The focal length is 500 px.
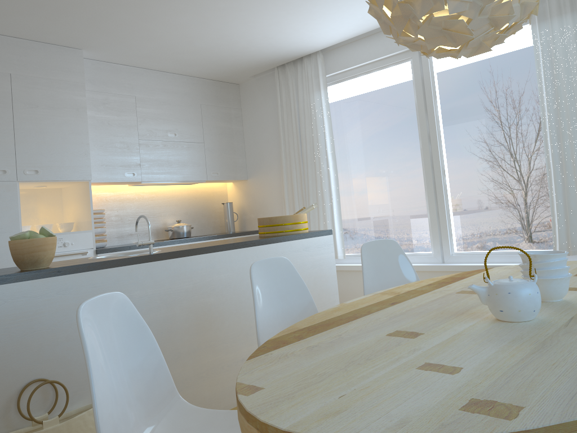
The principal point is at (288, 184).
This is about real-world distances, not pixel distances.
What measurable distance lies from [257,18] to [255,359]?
10.9ft

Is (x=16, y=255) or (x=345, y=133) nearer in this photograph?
(x=16, y=255)

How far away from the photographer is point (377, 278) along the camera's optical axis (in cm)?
276

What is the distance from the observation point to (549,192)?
3.65 metres

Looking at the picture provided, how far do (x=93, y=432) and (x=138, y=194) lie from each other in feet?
10.9

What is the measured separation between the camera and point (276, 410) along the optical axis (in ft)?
3.06

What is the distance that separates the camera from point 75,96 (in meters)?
4.29

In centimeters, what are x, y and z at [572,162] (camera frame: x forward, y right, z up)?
(349, 199, 16)

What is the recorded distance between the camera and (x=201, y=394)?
276cm

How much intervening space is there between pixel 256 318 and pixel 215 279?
87 cm

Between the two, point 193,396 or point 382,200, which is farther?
point 382,200

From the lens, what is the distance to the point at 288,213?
539 centimetres

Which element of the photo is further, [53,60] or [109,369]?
[53,60]

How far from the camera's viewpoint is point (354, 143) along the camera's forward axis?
4970 millimetres

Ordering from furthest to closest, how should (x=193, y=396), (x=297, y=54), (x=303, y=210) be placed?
(x=297, y=54), (x=303, y=210), (x=193, y=396)

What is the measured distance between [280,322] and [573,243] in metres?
2.38

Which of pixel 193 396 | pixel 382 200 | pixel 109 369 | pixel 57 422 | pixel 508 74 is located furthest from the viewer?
pixel 382 200

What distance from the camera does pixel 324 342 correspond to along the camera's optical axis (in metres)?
1.38

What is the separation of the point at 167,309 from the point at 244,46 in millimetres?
2835

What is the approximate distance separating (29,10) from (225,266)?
7.65 ft

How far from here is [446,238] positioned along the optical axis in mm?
4297

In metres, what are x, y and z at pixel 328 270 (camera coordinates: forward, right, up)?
(3.68, 0.29, -0.63)

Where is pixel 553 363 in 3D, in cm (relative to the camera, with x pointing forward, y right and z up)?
(104, 56, -37)
